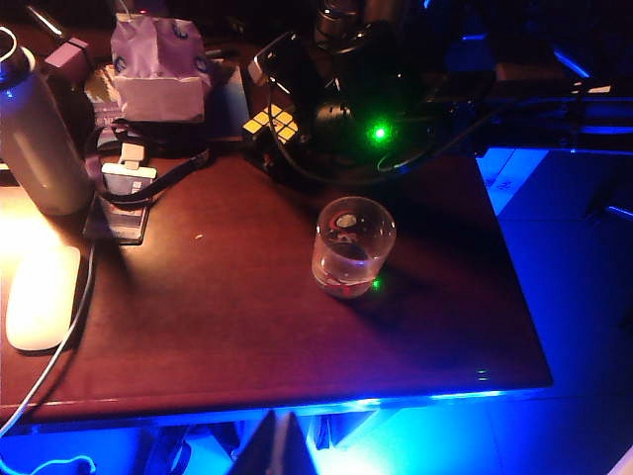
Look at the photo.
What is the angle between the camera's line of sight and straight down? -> approximately 31 degrees
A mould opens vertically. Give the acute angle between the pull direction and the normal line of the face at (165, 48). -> approximately 38 degrees
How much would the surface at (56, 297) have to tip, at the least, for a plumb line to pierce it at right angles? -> approximately 4 degrees
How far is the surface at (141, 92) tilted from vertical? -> approximately 8 degrees
